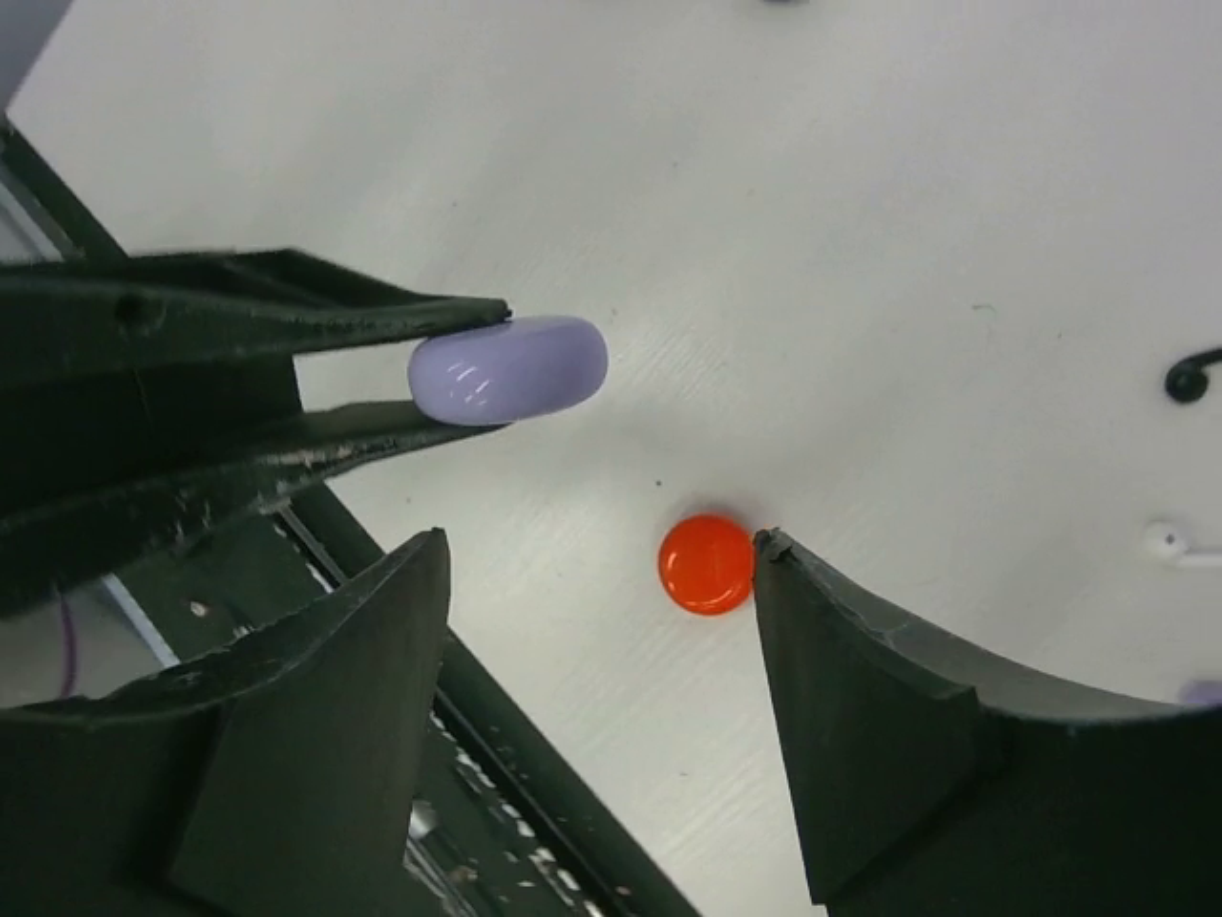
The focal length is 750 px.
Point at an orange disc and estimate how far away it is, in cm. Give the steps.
Position in the image: (707, 558)
Edges: (706, 514), (706, 614)
Apparent size = 614 - 514 = 100 px
Real size ~ 4.7 cm
Depth = focal length * real size / apparent size = 750 * 4.7 / 100 = 35.2 cm
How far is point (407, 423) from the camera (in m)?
0.190
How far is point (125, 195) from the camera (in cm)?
50.1
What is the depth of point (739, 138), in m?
0.376
